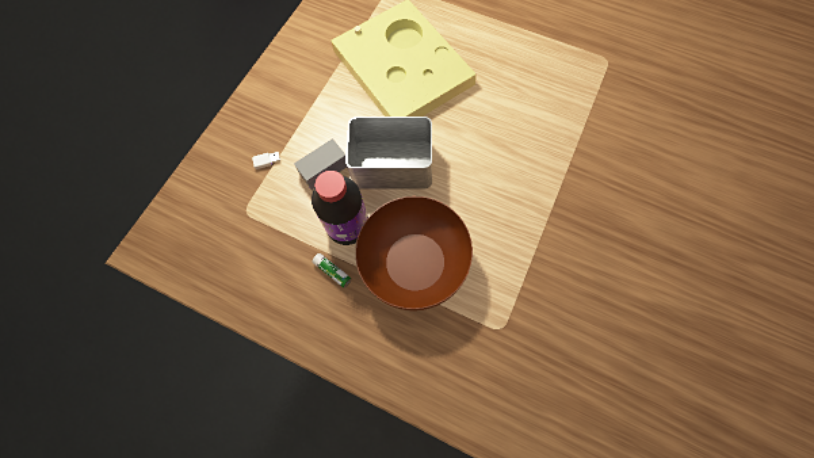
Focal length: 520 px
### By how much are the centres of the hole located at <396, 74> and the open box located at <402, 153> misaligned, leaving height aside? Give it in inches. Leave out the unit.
5

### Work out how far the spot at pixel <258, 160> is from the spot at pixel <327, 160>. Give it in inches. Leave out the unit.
4

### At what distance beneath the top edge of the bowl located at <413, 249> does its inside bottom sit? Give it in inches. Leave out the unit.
2

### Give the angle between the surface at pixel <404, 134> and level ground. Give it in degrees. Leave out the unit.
89

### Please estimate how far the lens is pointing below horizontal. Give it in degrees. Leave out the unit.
70

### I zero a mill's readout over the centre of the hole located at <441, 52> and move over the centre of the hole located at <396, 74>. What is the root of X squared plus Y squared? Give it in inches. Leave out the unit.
3

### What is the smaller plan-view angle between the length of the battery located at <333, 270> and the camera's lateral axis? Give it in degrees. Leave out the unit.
39

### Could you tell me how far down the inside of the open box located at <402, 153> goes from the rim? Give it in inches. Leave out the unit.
2

